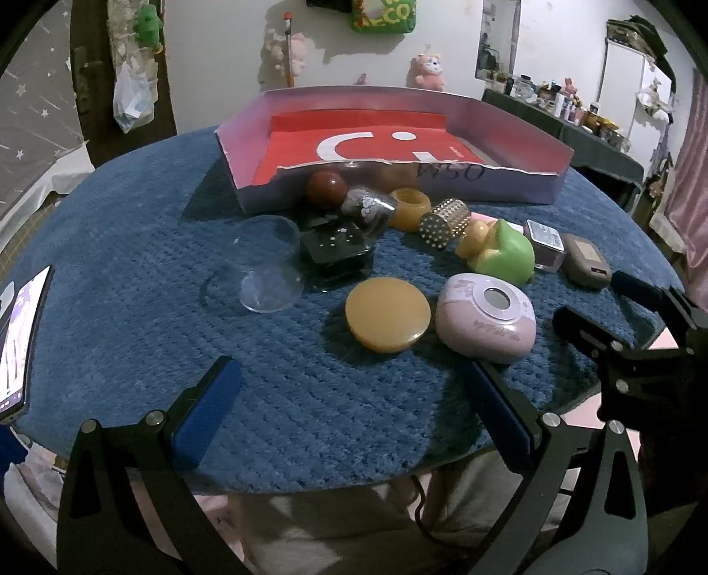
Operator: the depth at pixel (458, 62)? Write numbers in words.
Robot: One hundred ten centimetres
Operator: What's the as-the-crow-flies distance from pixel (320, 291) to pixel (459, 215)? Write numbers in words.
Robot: Ten centimetres
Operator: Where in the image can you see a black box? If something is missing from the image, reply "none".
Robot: (336, 252)
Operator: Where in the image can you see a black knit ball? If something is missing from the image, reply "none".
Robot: none
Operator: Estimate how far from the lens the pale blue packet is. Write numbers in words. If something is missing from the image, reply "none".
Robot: none
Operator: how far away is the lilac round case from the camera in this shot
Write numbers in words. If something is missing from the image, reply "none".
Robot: Ten centimetres
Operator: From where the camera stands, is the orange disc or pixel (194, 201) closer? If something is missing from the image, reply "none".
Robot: The orange disc
